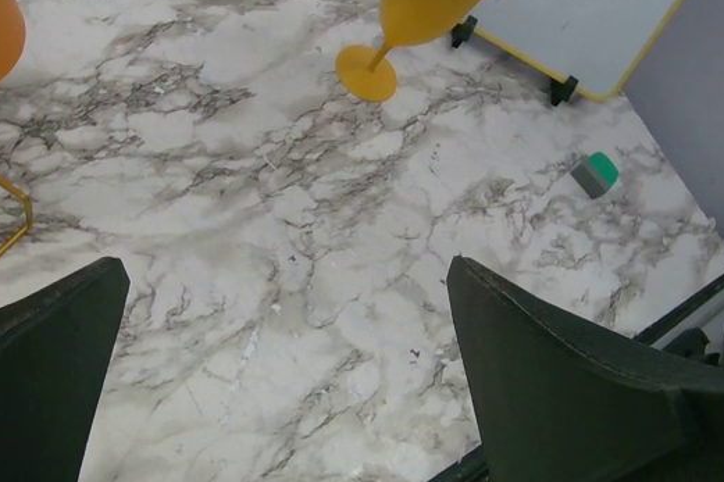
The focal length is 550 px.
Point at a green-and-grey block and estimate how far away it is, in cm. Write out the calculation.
Pixel: (595, 172)
Opposite edges: (583, 158), (609, 189)
Apparent size = sqrt((609 - 583)^2 + (189 - 158)^2) = 40 px
Real size: about 4.7 cm
Depth = focal length * real size / apparent size = 550 * 4.7 / 40 = 64.6 cm
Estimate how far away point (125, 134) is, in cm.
46.8
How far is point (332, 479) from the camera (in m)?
0.41
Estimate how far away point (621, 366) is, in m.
0.07
